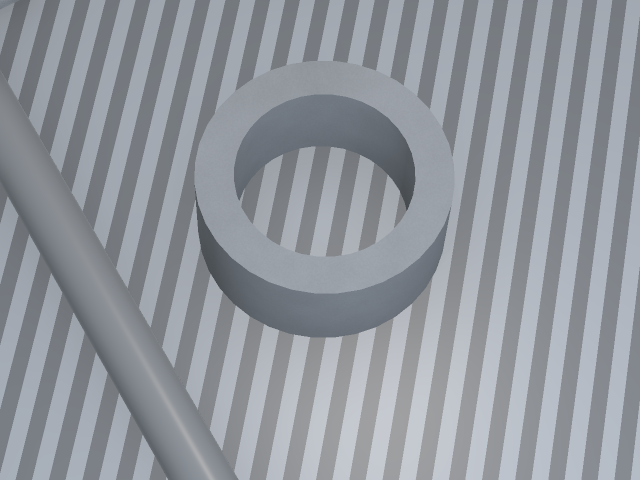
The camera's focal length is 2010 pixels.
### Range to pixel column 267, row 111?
853 mm

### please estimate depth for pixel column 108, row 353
834 mm

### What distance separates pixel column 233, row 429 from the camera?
844 mm

